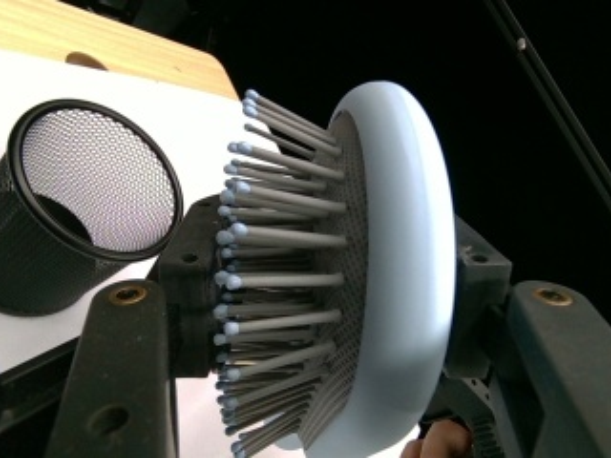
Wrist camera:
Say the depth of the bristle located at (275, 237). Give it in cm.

around 8.4 cm

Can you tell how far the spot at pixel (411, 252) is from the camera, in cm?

around 7.2 cm

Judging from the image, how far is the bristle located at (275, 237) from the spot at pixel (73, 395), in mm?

around 45 mm

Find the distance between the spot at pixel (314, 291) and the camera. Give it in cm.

around 9.1 cm

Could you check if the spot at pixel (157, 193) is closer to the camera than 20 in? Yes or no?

yes

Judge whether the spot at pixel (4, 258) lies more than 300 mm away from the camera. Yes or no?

no

